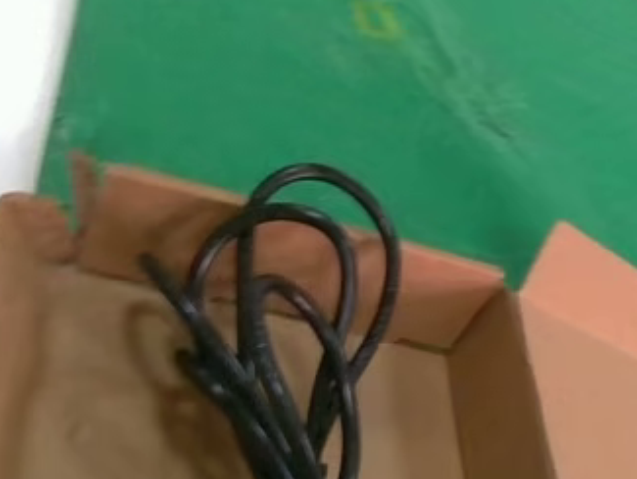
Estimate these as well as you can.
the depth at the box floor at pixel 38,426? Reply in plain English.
Along the camera's viewing axis, the box floor at pixel 38,426 is 26.9 centimeters out.

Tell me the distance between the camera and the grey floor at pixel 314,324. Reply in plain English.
I'd need a view that shows the grey floor, and this one doesn't.

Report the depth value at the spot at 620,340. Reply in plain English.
The range from the camera to the spot at 620,340 is 38.7 centimeters.

